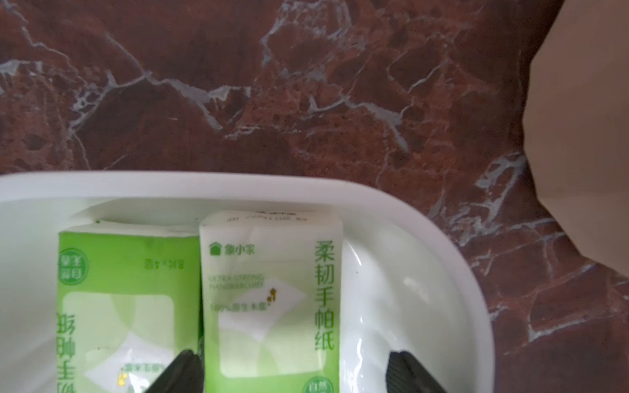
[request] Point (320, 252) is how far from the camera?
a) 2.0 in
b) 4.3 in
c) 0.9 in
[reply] b
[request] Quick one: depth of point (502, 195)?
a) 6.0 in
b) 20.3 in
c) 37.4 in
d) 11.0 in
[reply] a
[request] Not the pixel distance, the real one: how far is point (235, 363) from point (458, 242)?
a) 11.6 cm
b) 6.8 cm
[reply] a
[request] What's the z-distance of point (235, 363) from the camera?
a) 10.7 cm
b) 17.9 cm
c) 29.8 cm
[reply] a
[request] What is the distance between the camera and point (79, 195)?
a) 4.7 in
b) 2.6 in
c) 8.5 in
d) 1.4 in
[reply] b
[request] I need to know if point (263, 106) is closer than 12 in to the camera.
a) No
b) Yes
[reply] b
